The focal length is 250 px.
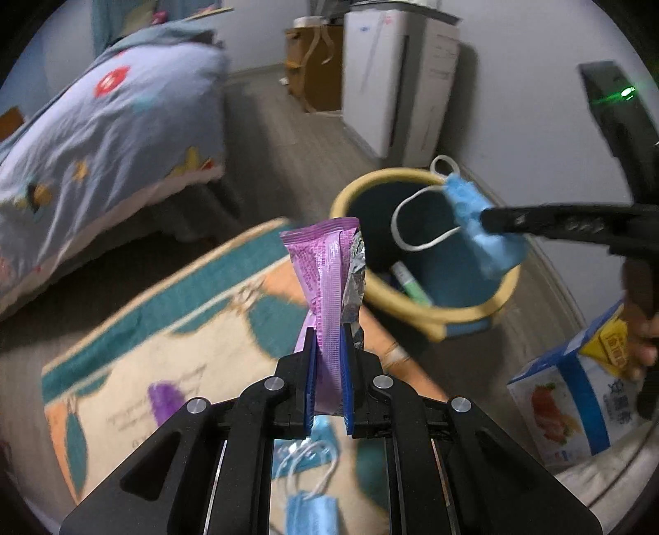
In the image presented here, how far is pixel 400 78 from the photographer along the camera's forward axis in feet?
1.803

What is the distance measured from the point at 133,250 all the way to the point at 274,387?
0.800 metres

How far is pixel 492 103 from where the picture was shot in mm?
522

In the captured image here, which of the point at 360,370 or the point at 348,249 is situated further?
the point at 348,249

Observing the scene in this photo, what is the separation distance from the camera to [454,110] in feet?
2.242

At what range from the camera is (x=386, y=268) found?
0.504 m

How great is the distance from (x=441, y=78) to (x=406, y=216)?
1.847ft

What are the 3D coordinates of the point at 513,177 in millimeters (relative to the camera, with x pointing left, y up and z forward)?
(-547, 282, 570)

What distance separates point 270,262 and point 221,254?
6.9 centimetres

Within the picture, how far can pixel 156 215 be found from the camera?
1.293ft

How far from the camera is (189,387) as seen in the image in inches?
8.49

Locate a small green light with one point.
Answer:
(628,91)

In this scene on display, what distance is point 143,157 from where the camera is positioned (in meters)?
0.266

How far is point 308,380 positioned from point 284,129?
1200 millimetres

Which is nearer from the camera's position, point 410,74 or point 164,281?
point 164,281

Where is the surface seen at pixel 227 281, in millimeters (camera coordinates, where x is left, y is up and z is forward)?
(122, -12, 286)

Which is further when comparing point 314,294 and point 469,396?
point 469,396

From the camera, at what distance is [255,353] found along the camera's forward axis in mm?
241
